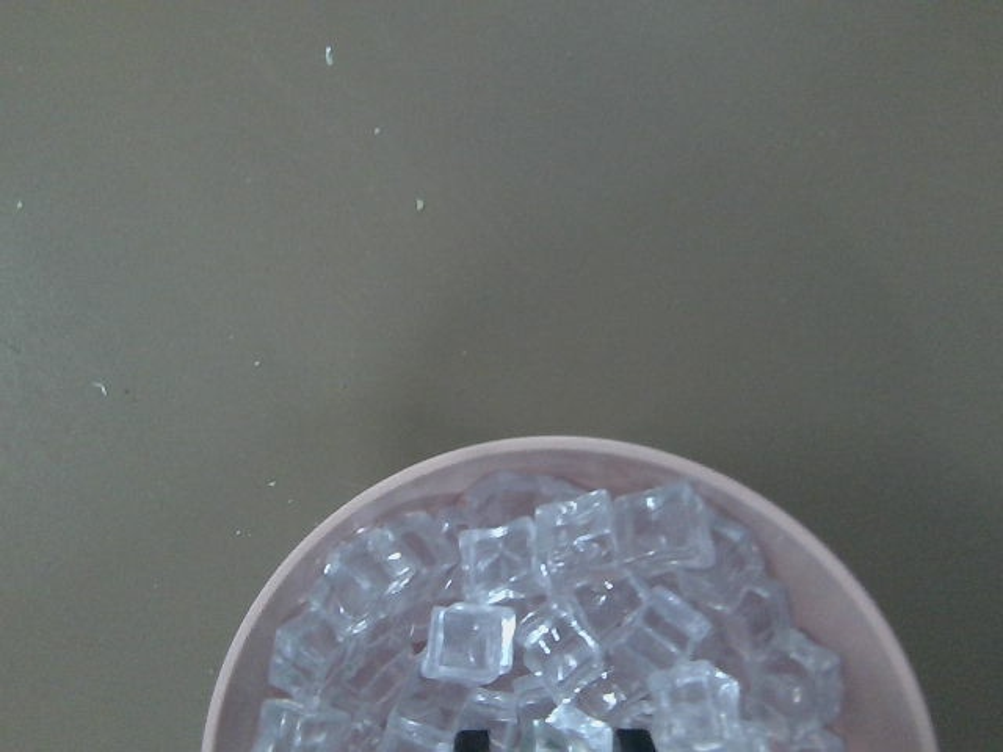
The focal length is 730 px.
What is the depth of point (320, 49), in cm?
29.8
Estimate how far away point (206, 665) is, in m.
0.306
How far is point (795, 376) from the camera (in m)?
0.280
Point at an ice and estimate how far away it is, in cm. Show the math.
Position in the image: (467, 650)
Endpoints: (428, 638), (512, 648)
Apparent size = sqrt((512 - 428)^2 + (648 - 638)^2) = 85 px
Actual size: about 2.7 cm
Depth = focal length * actual size / apparent size = 730 * 2.7 / 85 = 23.2 cm
